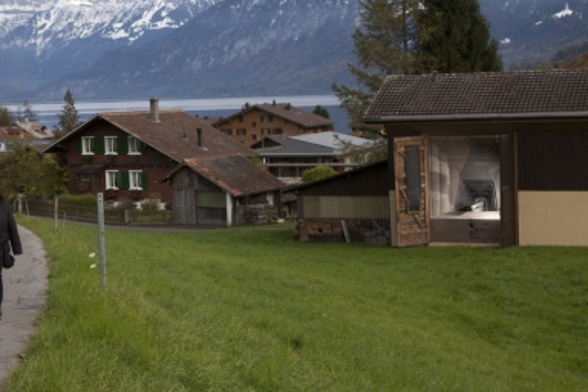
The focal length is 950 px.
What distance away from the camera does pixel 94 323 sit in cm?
950

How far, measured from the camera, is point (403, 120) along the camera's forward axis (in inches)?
1079

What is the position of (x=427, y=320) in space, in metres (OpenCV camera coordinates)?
(2.35, 2.19, 16.93)

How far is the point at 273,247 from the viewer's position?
99.0 feet

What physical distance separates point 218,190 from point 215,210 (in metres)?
1.17

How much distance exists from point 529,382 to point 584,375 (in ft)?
5.00

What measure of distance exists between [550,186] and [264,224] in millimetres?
25858

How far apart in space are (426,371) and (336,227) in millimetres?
19116

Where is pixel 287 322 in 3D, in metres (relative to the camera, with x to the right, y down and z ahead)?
(-0.10, 1.76, 13.34)

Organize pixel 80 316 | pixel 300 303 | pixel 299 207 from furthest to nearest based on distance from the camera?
pixel 299 207
pixel 300 303
pixel 80 316

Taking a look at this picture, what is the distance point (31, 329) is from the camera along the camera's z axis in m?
10.6

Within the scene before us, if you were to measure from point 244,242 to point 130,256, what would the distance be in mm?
12927

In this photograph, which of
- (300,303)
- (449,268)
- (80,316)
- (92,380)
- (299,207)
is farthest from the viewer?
(299,207)

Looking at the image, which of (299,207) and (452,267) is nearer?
(452,267)

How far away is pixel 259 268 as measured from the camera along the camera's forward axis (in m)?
20.8

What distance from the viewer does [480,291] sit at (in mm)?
20456

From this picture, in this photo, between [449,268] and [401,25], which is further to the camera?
[401,25]

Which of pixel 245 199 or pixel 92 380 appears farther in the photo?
pixel 245 199

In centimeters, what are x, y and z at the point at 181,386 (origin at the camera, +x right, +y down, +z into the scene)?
(-97, 164, 817)

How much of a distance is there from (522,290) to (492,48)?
1178 inches

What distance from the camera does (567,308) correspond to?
18.4 meters

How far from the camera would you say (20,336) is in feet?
33.8

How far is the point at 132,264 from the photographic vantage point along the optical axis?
17.5 m
